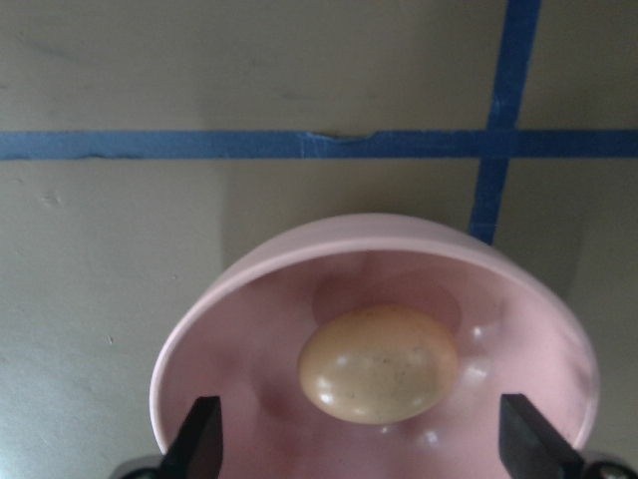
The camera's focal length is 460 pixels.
Query: Align with the pink bowl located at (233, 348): left or right?
a: right b: left
Result: b
Query: how far ahead of the gripper tips is the egg along its axis
Result: 0.6 centimeters.
Query: Work out how far the pink bowl is from the camera's viewpoint.
a: 35.6 centimeters b: 8.3 centimeters c: 73.7 centimeters d: 17.2 centimeters
Result: d
Query: how far left-right is the egg relative to the hand
Result: Right by 0.9 centimeters.
